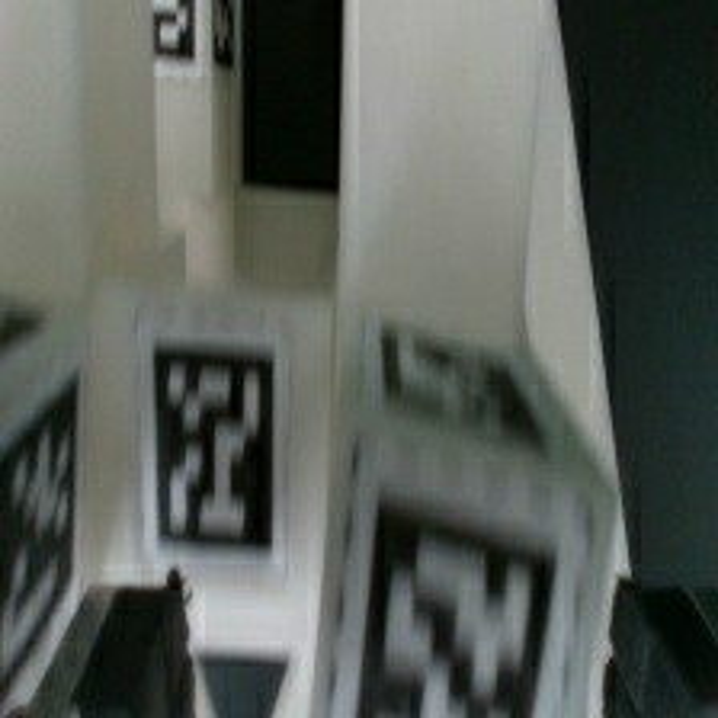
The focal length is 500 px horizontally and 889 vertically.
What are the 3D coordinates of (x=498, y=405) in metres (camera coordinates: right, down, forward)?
(0.018, 0.004, 0.066)

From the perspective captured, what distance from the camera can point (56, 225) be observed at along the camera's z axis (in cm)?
8.1

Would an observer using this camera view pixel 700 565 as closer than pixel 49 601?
No

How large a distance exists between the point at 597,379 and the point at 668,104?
6.5cm

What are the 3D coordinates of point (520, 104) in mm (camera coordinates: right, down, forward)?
(24, -22, 78)

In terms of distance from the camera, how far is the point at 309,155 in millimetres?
176

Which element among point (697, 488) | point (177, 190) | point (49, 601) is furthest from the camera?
point (697, 488)

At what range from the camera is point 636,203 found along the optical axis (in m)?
0.18

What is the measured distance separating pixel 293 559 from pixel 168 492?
0.02 meters

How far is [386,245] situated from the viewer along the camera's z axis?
8.1 cm

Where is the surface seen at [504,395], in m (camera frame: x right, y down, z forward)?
(0.019, 0.003, 0.069)

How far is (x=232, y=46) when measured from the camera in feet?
0.54

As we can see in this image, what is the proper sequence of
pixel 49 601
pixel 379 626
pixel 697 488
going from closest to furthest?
pixel 379 626, pixel 49 601, pixel 697 488

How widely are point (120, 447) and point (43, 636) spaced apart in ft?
0.06

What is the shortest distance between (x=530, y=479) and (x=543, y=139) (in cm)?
10.3

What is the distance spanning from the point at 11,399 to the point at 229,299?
31 mm

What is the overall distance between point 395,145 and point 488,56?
0.02 m

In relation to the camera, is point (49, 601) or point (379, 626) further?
point (49, 601)

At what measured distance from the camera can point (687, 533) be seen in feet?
0.64

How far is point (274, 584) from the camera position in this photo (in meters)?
0.09

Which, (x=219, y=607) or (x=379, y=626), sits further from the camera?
(x=219, y=607)

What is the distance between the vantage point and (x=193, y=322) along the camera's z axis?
0.09m

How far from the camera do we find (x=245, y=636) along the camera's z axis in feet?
0.30
